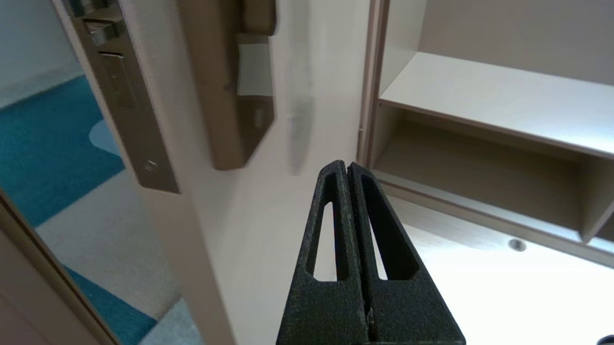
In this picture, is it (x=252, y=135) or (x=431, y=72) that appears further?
(x=431, y=72)

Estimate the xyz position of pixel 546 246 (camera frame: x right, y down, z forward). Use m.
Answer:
(0.842, 0.263, 1.231)

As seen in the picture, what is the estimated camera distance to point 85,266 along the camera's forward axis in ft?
4.43

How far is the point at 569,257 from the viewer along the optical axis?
3.957 feet

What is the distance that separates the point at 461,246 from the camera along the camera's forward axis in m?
1.22

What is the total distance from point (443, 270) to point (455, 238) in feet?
0.50

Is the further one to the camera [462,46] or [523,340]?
[462,46]

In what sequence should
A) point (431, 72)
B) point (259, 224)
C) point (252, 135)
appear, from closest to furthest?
point (252, 135) → point (259, 224) → point (431, 72)

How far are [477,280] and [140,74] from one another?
1.20 metres

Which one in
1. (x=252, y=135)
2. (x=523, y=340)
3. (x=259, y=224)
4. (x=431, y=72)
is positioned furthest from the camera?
(x=431, y=72)

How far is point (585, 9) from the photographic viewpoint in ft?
3.93

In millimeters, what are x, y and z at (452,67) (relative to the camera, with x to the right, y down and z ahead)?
(564, -407, 1398)

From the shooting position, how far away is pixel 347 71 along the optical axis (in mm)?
867

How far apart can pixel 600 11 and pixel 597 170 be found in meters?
0.53

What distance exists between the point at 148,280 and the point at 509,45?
1622mm

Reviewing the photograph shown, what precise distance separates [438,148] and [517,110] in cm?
40.7

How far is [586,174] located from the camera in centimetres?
128.0

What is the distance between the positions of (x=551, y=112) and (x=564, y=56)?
303 mm

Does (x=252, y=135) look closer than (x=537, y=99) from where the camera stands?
Yes

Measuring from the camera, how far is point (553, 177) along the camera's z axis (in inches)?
55.81

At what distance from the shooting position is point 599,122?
1095mm

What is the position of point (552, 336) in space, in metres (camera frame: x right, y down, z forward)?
(0.708, 0.473, 0.995)

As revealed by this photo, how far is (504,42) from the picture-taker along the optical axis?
1353 mm
